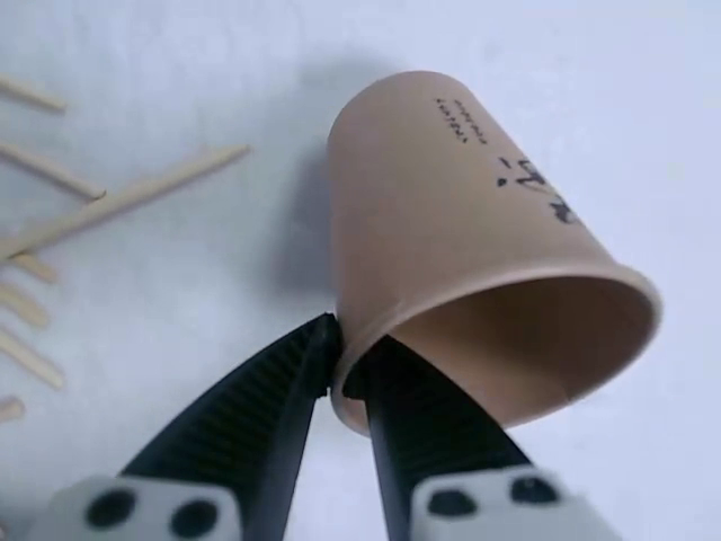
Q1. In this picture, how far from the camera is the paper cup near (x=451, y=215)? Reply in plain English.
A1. Approximately 11.1 centimetres.

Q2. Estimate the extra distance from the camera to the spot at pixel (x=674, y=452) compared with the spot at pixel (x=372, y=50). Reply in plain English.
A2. The spot at pixel (x=674, y=452) is farther by 4.8 centimetres.

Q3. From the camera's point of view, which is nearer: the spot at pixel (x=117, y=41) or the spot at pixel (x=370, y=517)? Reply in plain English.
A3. The spot at pixel (x=117, y=41) is nearer the lens.

